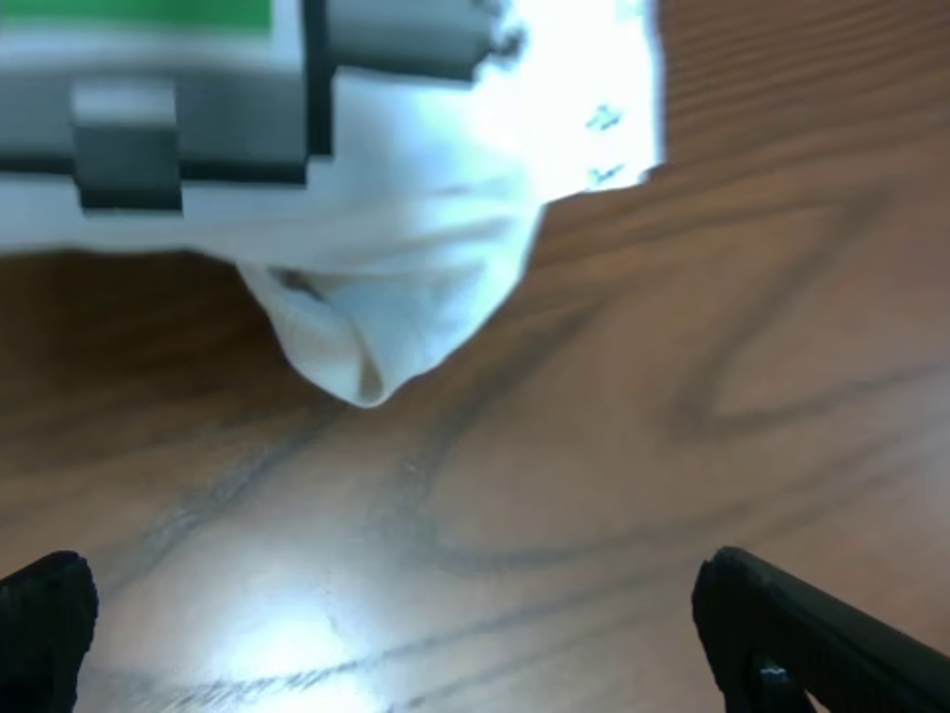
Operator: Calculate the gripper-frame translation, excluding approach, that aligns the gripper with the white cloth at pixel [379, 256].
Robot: You'd go 0.004 metres left and 0.025 metres up.
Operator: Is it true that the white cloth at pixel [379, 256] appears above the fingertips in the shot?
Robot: Yes.
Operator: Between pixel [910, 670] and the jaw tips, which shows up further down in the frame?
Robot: Pixel [910, 670] is further down in the frame.
